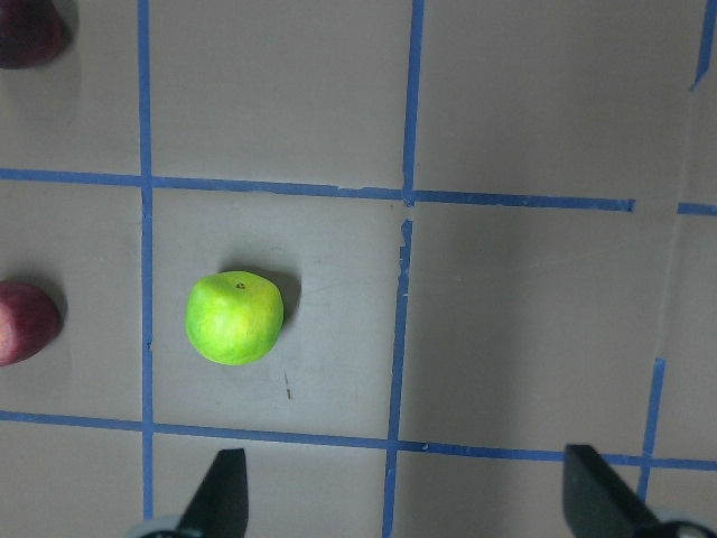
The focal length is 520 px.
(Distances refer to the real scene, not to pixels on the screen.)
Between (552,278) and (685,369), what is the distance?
149 mm

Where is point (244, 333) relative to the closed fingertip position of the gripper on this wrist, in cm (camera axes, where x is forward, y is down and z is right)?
(25.4, -0.8, -10.6)

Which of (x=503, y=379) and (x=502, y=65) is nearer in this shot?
(x=502, y=65)

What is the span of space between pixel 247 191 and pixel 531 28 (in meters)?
0.28

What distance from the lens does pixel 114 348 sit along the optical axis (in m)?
0.50

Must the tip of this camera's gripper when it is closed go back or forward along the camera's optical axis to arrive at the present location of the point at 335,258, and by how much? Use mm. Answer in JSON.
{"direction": "forward", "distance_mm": 314}

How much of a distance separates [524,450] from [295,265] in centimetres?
27.8

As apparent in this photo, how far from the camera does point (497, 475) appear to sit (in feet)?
1.63

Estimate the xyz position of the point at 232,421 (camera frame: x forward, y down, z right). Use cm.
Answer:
(50.3, 14.6, -12.5)

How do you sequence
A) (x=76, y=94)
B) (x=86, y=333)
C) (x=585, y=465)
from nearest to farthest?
(x=585, y=465), (x=76, y=94), (x=86, y=333)

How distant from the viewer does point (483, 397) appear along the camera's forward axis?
487 mm

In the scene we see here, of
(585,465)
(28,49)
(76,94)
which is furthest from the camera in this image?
(76,94)

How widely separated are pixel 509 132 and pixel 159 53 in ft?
1.03

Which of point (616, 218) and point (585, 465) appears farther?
point (616, 218)

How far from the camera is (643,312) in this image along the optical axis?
1.533 ft

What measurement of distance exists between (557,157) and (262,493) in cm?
42.0

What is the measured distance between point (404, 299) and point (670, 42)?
0.31 metres

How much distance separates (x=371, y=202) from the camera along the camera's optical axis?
1.525 feet

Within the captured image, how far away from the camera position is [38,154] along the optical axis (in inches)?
18.60

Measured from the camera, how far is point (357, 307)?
480 millimetres

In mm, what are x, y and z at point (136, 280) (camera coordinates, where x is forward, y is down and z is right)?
(487, 9, -211)

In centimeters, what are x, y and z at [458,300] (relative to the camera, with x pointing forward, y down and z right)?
(47.4, 2.7, 8.9)

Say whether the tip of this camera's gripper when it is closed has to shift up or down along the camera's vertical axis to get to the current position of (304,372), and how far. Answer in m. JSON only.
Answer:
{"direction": "down", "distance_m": 0.039}

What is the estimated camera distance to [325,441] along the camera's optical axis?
0.50 meters

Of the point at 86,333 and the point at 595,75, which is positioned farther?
the point at 86,333

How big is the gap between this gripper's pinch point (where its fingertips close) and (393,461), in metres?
0.36

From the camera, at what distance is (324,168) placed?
0.46m
